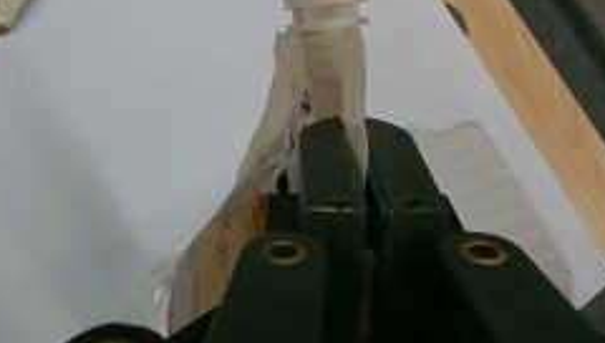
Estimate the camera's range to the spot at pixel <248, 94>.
The camera is 0.397 m from the spot at pixel <248, 94>.
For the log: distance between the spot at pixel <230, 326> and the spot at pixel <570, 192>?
About 0.490 m.
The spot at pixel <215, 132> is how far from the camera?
Roughly 0.382 m.
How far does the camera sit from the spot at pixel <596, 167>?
Close to 0.500 m.
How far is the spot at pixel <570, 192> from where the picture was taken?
The spot at pixel <570, 192> sits about 0.485 m away.
